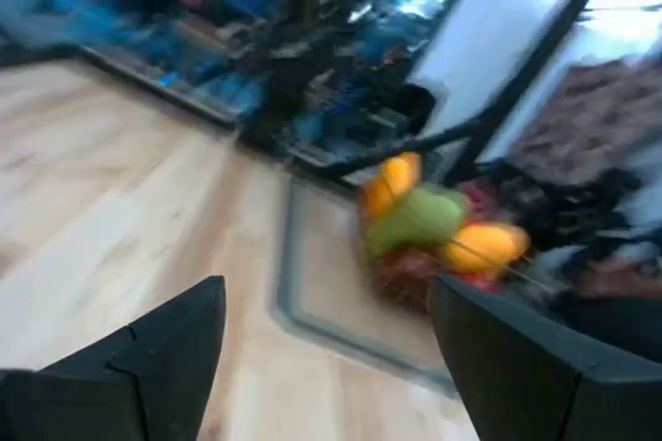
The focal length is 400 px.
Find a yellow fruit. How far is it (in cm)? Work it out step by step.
Position in the image: (498, 240)
Opposite edges: (444, 248), (526, 248)
Size in pixels = 526 − 444 = 82 px
Actual size ≈ 10.9 cm
Depth = focal length × actual size / size in pixels = 400 × 10.9 / 82 = 53.2 cm
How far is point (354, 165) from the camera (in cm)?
74.9
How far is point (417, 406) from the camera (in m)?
0.36
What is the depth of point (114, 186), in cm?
42.6
